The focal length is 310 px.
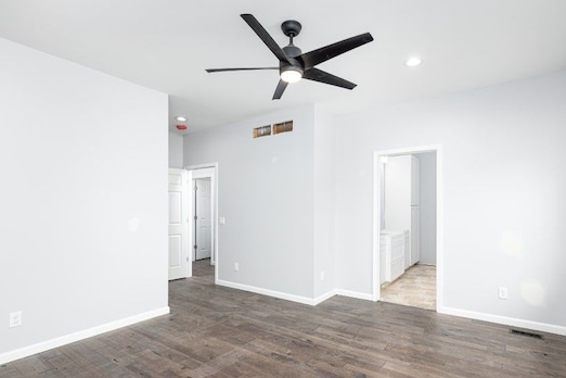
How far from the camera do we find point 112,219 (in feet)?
11.4

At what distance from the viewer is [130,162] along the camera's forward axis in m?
3.66

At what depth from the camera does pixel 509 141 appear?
3.36 meters

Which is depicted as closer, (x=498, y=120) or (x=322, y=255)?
(x=498, y=120)

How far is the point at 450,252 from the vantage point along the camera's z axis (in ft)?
12.0

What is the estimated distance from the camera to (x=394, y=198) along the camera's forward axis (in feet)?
21.4

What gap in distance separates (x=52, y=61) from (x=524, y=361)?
511cm

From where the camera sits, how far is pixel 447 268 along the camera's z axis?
3.66m

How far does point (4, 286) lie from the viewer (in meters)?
2.74

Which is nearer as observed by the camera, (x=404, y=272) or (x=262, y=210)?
(x=262, y=210)

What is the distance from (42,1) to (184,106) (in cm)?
225

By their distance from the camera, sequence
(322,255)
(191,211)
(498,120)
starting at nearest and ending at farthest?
1. (498,120)
2. (322,255)
3. (191,211)

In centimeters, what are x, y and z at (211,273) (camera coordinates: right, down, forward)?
(-142, 172, 623)

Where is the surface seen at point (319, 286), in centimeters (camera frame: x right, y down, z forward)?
(52, 138, 425)

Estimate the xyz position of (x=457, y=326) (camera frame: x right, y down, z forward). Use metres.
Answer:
(1.96, 1.54, 3.26)

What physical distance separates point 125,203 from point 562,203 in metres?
4.74

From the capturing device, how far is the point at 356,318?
3591 mm

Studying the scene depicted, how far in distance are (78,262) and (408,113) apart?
422 centimetres

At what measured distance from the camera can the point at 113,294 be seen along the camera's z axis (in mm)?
3437

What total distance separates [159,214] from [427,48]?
11.3 feet

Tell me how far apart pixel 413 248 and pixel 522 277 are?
139 inches

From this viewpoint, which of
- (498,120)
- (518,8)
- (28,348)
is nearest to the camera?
(518,8)

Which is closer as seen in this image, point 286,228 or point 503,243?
point 503,243
